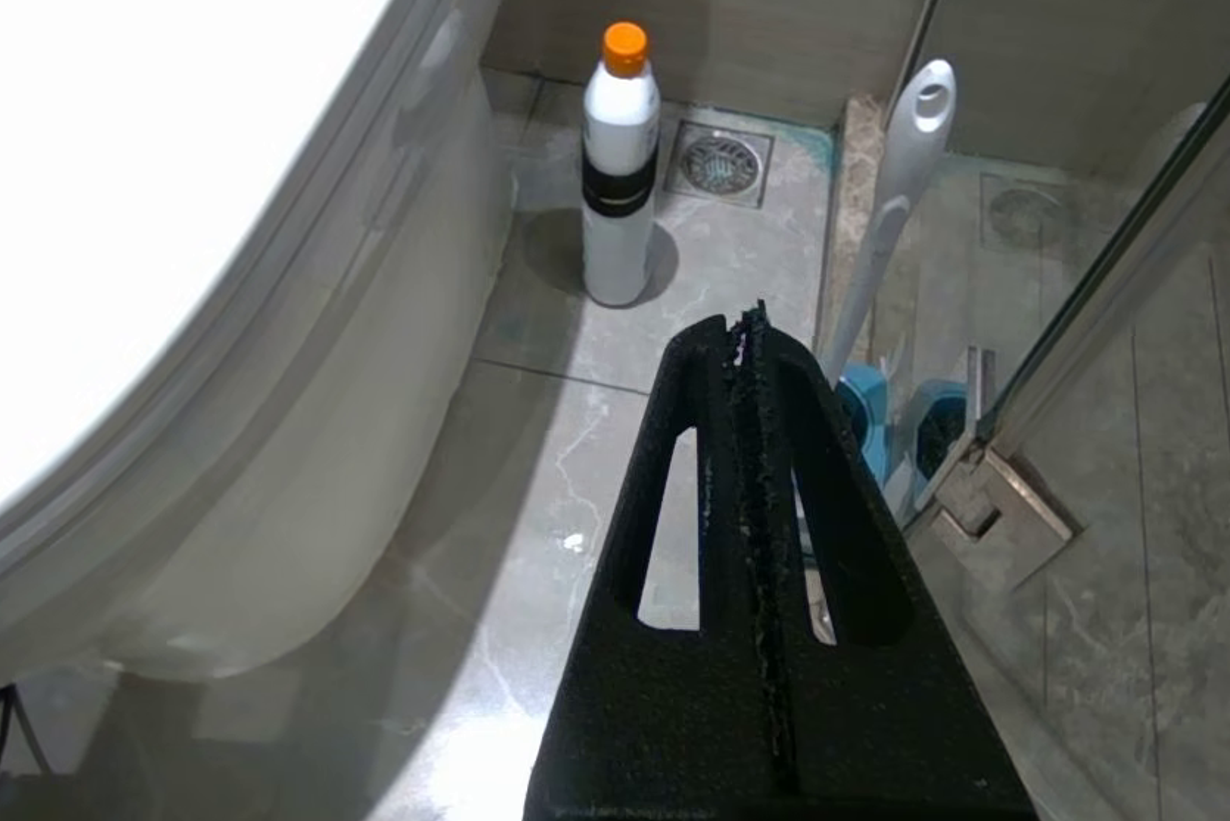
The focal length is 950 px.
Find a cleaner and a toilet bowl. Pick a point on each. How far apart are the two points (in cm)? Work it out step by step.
Cleaner: at (620, 90), depth: about 67.7 cm
Toilet bowl: at (202, 274), depth: about 38.2 cm
Offset across the image: about 23.7 cm
Depth offset = 67.7 - 38.2 = 29.5 cm
Distance = sqrt(offset across the image^2 + depth offset^2) = sqrt(23.7^2 + 29.5^2) = 37.8 cm
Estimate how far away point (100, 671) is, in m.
0.701
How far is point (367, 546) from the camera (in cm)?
74.7
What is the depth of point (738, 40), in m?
0.901
